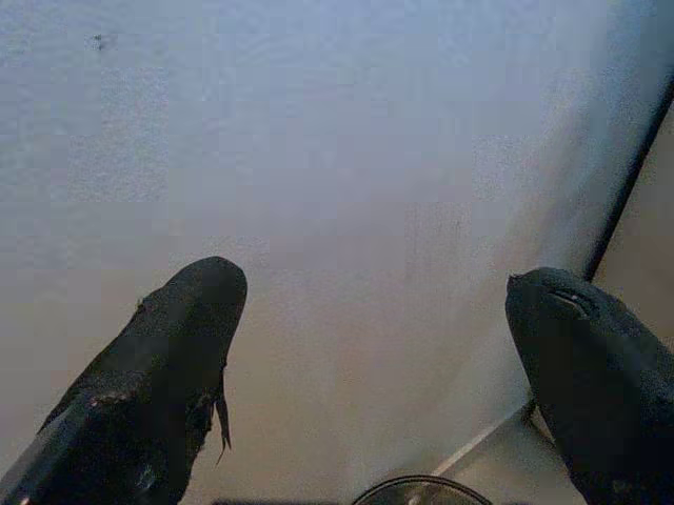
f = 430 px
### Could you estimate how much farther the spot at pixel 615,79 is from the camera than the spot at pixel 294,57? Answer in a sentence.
Measured from the camera, the spot at pixel 615,79 sits behind the spot at pixel 294,57 by 17.2 cm.

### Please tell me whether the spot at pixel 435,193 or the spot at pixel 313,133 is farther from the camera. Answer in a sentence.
Of the spot at pixel 435,193 and the spot at pixel 313,133, the more distant from the viewpoint is the spot at pixel 435,193.

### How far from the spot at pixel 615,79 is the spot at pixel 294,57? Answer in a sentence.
The real-world distance between the spot at pixel 294,57 and the spot at pixel 615,79 is approximately 30.4 cm.

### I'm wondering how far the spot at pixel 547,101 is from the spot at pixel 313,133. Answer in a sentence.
Measured point to point, the spot at pixel 313,133 and the spot at pixel 547,101 are 20.1 cm apart.

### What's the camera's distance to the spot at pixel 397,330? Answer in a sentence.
The z-distance from the camera to the spot at pixel 397,330 is 36.2 cm.

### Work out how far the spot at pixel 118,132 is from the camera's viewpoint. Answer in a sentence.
The estimated depth of the spot at pixel 118,132 from the camera is 15.4 cm.

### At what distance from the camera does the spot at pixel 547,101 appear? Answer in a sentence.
The estimated depth of the spot at pixel 547,101 from the camera is 30.9 cm.

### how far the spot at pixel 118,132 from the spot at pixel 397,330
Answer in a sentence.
The spot at pixel 118,132 and the spot at pixel 397,330 sit about 26.7 cm from each other.

